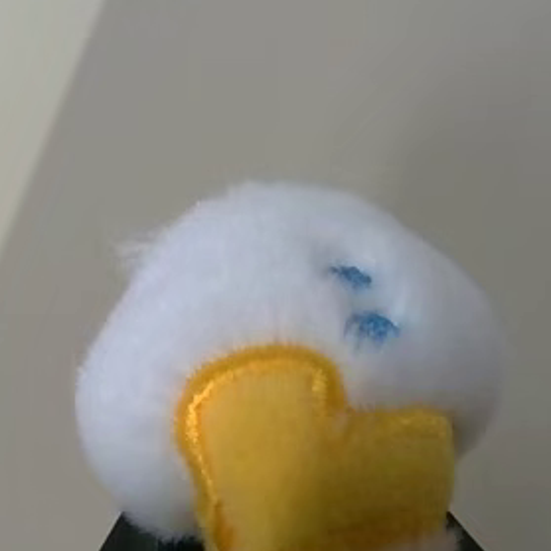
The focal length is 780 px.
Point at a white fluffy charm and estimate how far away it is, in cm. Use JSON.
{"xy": [291, 374], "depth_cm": 6.1}
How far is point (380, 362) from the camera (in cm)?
6.3
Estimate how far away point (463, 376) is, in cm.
6.7
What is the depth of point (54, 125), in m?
0.356
